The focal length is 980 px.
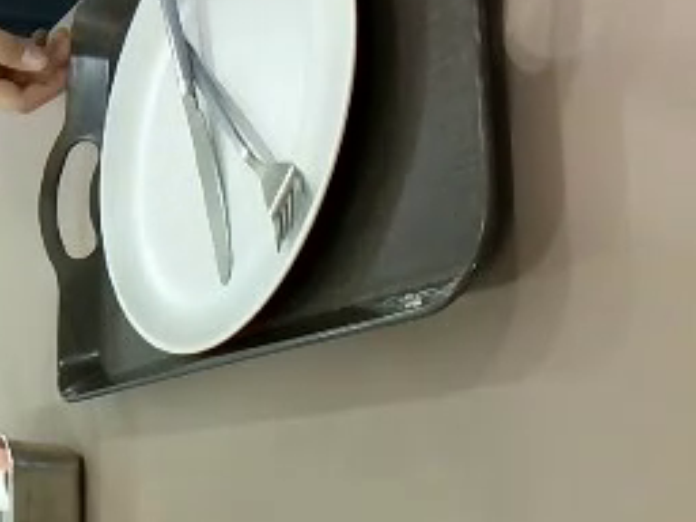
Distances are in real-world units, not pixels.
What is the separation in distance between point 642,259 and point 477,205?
2.61 inches

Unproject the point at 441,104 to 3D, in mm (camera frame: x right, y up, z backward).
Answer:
(39, 64, -401)

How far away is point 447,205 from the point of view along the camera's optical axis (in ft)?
1.28

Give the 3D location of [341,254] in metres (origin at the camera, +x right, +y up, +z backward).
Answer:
(-0.003, 0.003, -0.440)

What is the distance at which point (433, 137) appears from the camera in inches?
15.79

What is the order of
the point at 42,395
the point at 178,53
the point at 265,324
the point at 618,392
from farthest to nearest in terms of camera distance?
the point at 42,395 → the point at 178,53 → the point at 265,324 → the point at 618,392

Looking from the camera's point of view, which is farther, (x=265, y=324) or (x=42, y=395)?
(x=42, y=395)

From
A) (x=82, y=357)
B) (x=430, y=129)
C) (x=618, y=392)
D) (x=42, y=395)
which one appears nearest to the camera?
(x=618, y=392)

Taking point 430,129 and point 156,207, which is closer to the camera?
point 430,129

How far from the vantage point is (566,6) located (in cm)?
35.4

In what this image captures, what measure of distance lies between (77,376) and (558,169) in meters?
0.40

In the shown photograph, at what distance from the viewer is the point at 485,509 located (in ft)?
1.15

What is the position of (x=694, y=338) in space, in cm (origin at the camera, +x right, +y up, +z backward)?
(10.8, -2.1, -29.3)

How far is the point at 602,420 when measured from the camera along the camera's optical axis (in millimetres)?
316

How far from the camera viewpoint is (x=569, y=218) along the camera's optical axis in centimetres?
34.0

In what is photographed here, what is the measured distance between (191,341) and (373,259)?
0.12 metres

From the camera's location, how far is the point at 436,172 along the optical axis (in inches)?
15.67

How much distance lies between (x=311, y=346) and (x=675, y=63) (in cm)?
21.5

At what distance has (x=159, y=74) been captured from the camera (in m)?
0.58

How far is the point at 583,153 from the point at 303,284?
0.17 m

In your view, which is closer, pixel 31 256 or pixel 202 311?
pixel 202 311

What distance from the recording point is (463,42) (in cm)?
39.3

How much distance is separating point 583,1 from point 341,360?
186 mm
